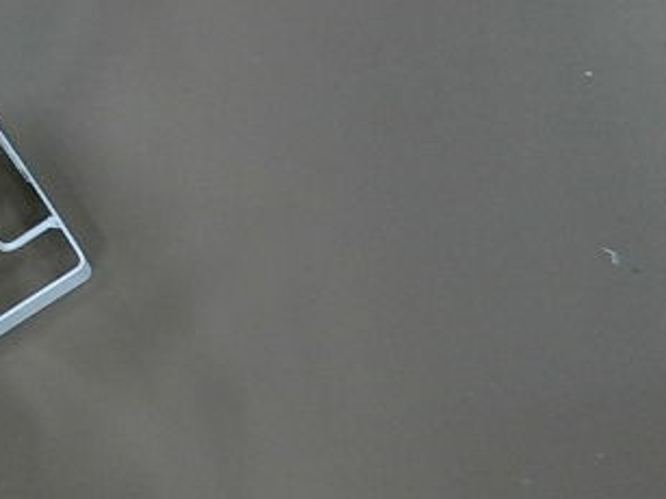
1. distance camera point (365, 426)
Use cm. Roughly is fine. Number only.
42
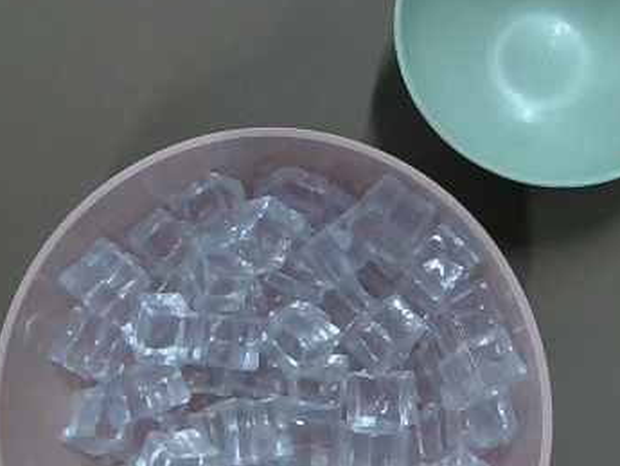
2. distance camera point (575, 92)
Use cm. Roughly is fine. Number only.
37
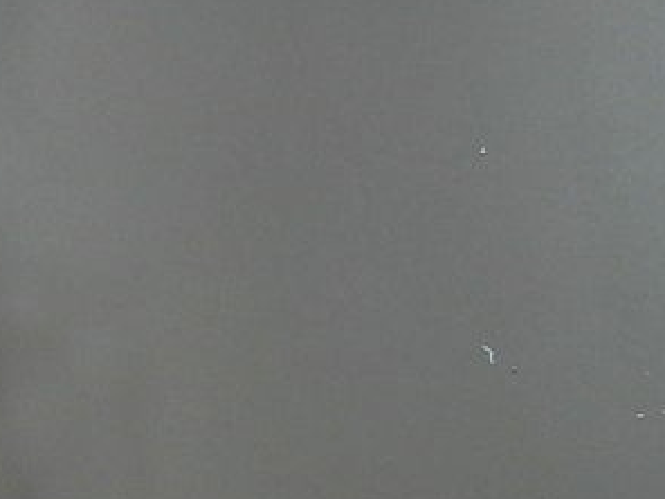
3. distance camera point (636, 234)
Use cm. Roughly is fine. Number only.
42
